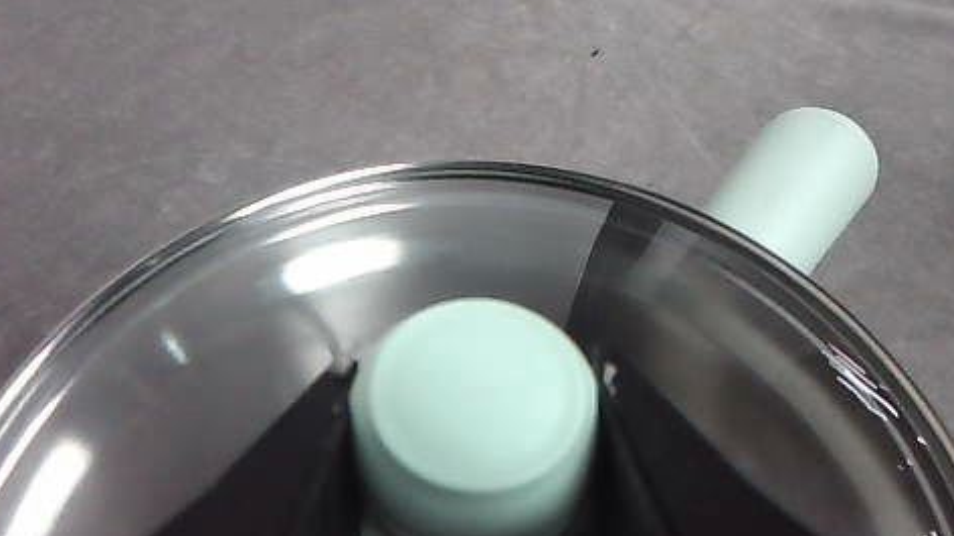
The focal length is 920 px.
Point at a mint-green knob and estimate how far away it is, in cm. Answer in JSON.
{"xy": [475, 393], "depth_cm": 10.7}
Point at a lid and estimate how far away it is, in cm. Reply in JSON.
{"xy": [180, 363], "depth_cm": 16.9}
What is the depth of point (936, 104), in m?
0.43
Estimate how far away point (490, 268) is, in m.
0.19
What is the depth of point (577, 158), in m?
0.40
